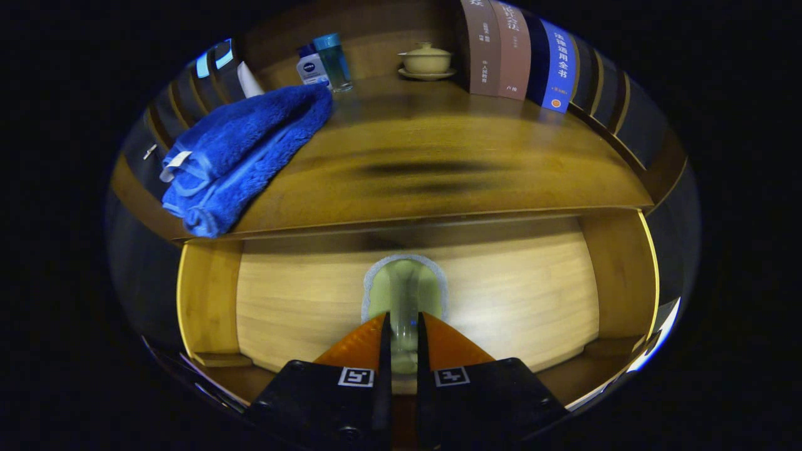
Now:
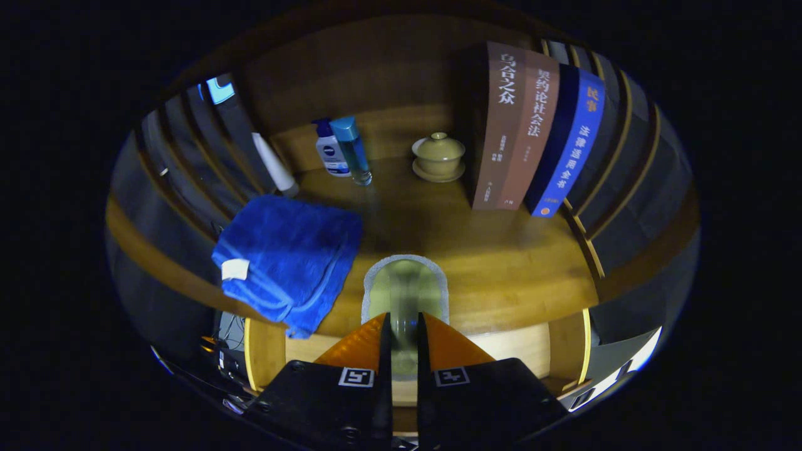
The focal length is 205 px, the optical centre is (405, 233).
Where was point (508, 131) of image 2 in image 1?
[488, 21]
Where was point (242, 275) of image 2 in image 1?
[181, 165]
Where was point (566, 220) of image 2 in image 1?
[581, 120]
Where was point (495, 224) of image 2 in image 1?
[501, 107]
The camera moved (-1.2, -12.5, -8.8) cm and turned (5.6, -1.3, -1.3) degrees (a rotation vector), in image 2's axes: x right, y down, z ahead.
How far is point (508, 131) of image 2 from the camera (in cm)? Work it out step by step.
In image 1: (488, 21)
Lens distortion: too large to triangulate
Depth ≈ 16.2 cm
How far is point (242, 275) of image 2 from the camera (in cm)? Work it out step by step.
In image 1: (181, 165)
Lens distortion: too large to triangulate
Depth ≈ 18.1 cm
